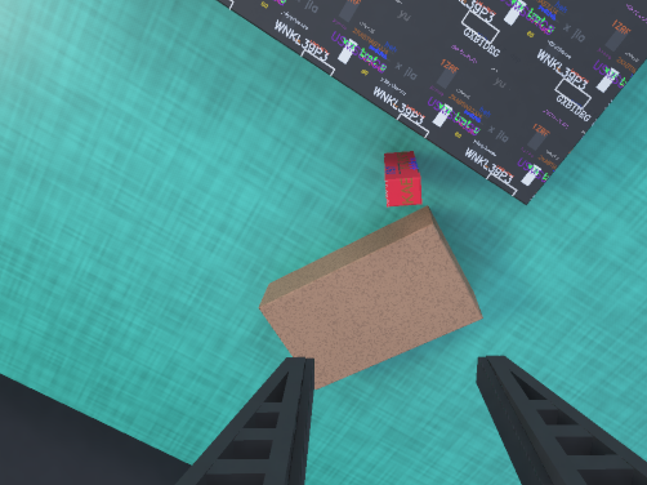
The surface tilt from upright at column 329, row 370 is 90 degrees.
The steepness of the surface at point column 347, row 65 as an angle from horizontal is 0 degrees.
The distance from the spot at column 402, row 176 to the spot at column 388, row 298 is 8 centimetres.
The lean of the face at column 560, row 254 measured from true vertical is 90 degrees.
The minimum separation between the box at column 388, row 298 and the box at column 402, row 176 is 2 centimetres.
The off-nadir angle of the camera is 24 degrees.
